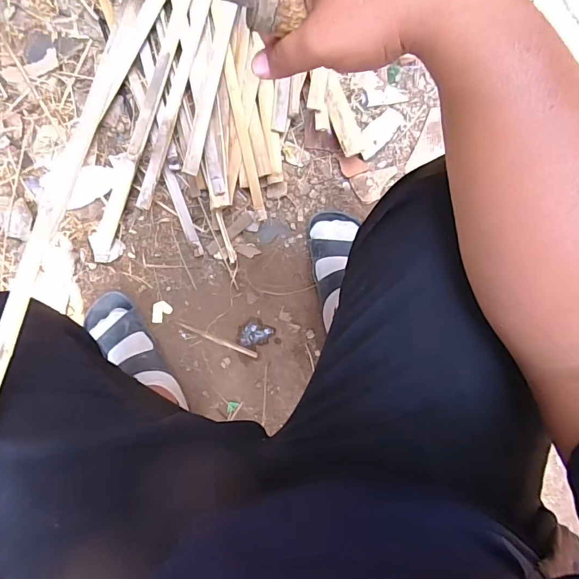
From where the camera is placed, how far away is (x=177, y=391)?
65.4 cm

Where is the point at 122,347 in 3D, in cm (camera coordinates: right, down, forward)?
(-25.4, 8.8, 65.3)

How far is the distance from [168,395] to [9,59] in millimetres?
616

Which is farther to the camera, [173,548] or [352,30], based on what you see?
[173,548]

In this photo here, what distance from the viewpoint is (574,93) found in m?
0.21

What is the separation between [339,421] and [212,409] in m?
0.42

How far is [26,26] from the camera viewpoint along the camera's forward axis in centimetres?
70.6

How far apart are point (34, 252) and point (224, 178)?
33.0cm

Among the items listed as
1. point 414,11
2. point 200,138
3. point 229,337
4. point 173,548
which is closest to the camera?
point 414,11

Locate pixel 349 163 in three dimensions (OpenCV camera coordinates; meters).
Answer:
(0.101, -0.215, 0.729)

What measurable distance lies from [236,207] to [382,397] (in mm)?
481

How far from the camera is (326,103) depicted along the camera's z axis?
2.212ft

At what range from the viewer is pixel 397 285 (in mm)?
320

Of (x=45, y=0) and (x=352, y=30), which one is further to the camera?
(x=45, y=0)

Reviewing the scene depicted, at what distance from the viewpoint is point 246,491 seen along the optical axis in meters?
0.34

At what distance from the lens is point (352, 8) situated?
0.747 feet

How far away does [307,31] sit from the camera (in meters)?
0.24

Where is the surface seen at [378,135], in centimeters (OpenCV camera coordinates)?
(14.9, -25.9, 71.8)

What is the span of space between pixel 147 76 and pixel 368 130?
375 millimetres

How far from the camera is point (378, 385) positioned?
32.6 centimetres

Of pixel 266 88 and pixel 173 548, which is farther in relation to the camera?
pixel 266 88

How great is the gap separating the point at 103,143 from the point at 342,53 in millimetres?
601

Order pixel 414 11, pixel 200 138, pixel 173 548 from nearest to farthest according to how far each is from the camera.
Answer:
pixel 414 11
pixel 173 548
pixel 200 138
